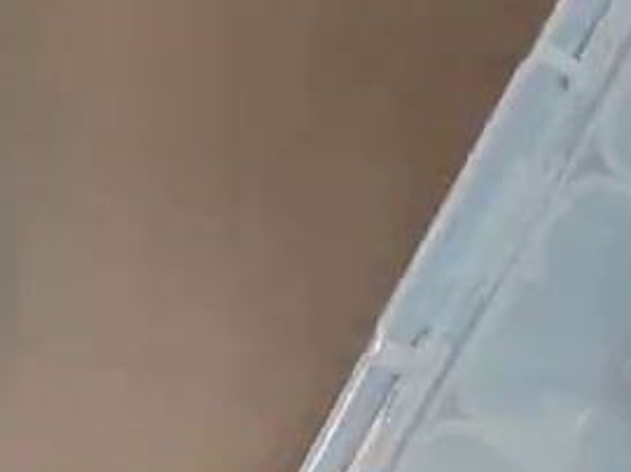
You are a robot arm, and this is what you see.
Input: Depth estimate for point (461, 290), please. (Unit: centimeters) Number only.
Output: 24.1
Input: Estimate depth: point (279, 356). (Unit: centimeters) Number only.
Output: 32.2
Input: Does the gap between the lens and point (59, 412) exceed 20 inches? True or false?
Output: false
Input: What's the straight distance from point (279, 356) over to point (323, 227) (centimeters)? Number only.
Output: 4.8
